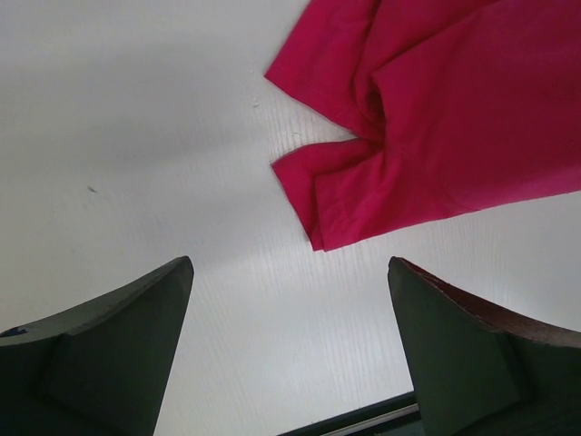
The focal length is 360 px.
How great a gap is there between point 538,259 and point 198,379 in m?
0.347

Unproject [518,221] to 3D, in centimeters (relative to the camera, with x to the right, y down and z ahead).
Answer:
(21.5, -0.2, 33.4)

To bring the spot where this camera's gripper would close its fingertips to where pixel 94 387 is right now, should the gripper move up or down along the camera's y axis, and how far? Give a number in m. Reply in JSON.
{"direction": "down", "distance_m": 0.019}

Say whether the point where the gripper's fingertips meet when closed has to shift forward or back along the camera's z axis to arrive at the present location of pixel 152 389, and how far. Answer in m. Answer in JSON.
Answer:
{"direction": "back", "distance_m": 0.041}

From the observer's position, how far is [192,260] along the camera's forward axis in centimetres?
28.6

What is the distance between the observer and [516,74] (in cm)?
21.9

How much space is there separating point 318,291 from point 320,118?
0.146 meters

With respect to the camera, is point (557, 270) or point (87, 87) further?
point (557, 270)

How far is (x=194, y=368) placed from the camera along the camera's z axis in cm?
31.3

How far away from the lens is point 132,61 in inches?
9.54

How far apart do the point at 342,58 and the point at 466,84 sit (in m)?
0.087

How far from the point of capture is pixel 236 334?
1.022ft

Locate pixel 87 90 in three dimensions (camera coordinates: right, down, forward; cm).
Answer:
(-14.1, -9.1, 24.2)

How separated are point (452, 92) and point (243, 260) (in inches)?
7.69

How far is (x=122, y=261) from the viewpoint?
27.6 centimetres

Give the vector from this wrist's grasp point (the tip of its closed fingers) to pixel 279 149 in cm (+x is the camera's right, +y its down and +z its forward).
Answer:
(-0.9, -7.4, 12.6)

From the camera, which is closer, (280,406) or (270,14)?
(270,14)

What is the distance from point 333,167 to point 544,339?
22.1 centimetres

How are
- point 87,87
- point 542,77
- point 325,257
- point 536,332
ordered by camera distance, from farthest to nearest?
point 325,257 → point 87,87 → point 542,77 → point 536,332

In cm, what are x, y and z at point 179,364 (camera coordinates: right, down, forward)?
(-9.9, 12.3, 30.9)

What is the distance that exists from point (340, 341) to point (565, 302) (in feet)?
0.812

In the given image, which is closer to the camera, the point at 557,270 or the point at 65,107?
the point at 65,107

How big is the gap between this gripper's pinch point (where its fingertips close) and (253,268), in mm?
153

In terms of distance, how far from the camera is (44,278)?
0.270m

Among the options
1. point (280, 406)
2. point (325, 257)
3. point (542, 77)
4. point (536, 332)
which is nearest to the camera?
point (536, 332)

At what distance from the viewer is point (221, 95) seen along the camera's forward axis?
10.16 inches

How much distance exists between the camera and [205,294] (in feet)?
0.972
